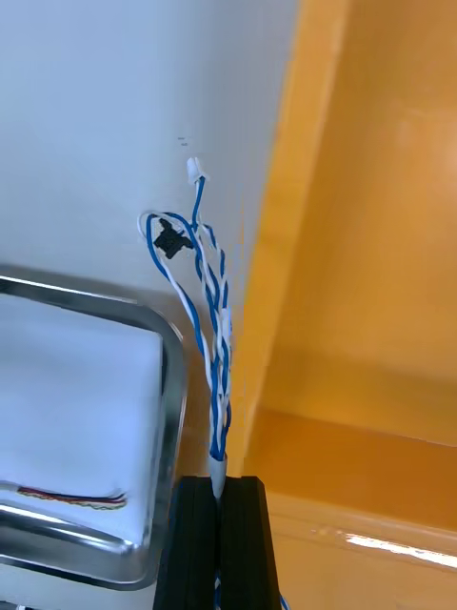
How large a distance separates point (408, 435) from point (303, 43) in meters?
0.238

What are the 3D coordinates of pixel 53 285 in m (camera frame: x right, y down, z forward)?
(-0.108, -0.013, 0.244)

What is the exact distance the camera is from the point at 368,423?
252 millimetres

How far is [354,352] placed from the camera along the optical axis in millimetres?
236

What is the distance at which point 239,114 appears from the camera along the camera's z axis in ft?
0.645

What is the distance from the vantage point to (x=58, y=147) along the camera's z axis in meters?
0.214

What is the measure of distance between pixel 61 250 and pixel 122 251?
1.55 inches

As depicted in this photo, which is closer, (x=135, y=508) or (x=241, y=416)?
(x=241, y=416)

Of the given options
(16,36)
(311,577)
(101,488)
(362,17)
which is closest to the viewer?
(362,17)

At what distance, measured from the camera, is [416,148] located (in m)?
0.192

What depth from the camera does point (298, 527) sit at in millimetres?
207

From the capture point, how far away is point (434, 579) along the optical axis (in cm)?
21.0

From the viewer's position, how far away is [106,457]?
288 millimetres

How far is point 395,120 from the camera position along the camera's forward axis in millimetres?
189

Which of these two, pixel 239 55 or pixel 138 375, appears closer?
pixel 239 55

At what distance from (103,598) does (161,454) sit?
0.238 metres

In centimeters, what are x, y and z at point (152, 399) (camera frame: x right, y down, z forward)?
(-4.7, 6.6, 26.2)

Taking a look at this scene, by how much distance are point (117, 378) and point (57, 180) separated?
132mm

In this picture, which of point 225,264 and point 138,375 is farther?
point 138,375

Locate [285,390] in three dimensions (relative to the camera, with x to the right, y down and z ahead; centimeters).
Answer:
(4.3, 5.7, 25.1)

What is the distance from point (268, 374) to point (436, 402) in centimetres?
11.0

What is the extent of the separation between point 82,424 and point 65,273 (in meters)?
0.116

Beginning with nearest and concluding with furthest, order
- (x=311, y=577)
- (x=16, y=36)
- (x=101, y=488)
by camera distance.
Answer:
1. (x=16, y=36)
2. (x=311, y=577)
3. (x=101, y=488)
